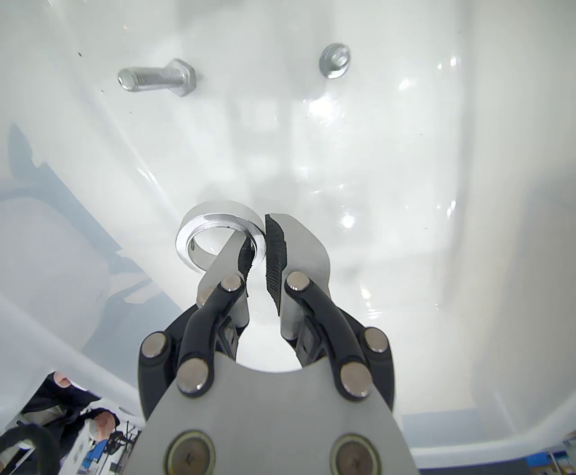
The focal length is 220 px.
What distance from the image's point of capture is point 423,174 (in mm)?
116

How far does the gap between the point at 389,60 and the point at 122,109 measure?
5.45 inches

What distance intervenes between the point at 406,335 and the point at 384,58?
227mm

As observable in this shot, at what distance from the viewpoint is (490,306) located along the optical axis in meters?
0.17

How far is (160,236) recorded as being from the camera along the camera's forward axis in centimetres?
16.7

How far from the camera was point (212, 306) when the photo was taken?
0.08 metres

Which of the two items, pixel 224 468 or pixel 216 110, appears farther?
pixel 216 110

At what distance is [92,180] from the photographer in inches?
5.75

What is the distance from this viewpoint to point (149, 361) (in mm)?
65

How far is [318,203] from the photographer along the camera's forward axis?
0.13 metres

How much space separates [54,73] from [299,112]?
0.442ft

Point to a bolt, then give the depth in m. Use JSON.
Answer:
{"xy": [155, 81], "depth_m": 0.082}

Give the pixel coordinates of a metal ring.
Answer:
[212,210]

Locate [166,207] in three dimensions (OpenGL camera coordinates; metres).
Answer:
(-0.077, 0.016, -0.151)

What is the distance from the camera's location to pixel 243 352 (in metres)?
0.27

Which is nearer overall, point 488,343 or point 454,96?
point 454,96

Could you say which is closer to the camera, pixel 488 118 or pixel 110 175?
pixel 488 118

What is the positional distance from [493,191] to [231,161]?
15.4cm

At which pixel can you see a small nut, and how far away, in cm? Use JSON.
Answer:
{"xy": [335, 59], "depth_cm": 8.8}

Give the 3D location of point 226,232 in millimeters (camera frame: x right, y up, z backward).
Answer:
(-36, -1, -152)
